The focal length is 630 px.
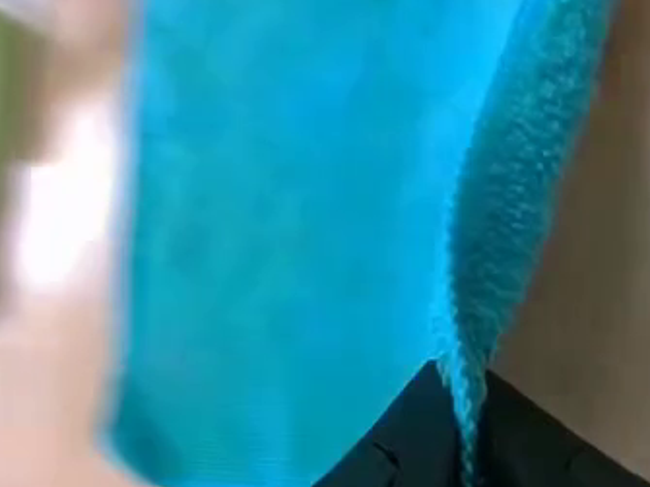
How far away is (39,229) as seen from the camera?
31.8cm

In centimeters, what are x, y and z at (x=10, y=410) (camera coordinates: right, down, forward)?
(-14.5, 7.9, 30.9)

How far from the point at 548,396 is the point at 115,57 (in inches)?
9.67

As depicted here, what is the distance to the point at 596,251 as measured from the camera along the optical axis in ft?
0.621

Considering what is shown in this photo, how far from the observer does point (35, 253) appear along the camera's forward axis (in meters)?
0.317

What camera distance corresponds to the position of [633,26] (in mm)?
196

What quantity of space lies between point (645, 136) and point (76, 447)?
26.1 centimetres

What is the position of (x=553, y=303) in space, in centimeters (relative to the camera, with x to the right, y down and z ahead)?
(7.3, 1.9, 19.3)

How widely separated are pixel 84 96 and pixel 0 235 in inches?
3.20

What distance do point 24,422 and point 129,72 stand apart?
0.167 metres

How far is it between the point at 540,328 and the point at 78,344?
0.205m

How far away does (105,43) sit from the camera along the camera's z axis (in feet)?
1.035

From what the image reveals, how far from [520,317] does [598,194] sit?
0.152ft

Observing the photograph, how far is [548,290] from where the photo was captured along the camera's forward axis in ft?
0.640

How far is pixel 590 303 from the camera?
0.188m

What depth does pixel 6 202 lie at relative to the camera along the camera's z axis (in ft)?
1.087

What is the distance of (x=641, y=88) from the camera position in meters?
0.191

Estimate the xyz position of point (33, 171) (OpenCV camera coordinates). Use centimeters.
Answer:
(-13.9, -3.4, 32.6)
